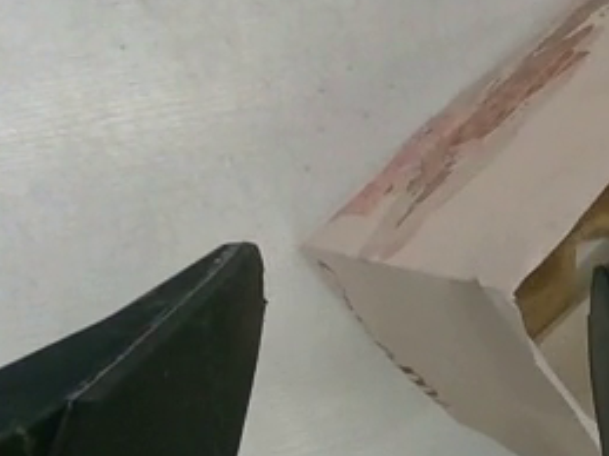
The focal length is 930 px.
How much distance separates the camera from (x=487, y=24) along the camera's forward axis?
1.540 ft

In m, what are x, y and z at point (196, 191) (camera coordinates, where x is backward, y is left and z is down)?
(-0.448, 0.049, -0.018)

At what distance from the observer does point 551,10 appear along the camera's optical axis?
47.4cm

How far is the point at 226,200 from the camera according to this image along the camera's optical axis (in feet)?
1.48

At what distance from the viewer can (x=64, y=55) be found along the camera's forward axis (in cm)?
44.0

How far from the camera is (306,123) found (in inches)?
17.95

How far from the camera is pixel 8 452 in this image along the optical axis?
0.08m

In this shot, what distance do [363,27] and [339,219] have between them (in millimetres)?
104

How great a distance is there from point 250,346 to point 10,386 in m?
0.06

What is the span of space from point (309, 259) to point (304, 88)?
0.274 ft

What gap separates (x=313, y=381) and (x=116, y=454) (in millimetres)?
368

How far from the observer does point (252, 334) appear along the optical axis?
0.15m

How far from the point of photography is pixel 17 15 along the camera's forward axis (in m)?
0.44

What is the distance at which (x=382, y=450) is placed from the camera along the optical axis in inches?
18.22

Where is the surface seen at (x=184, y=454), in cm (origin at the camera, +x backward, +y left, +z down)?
(-11.5, 1.4, 2.7)

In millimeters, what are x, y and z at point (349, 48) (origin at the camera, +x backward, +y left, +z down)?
(-459, -23, -89)
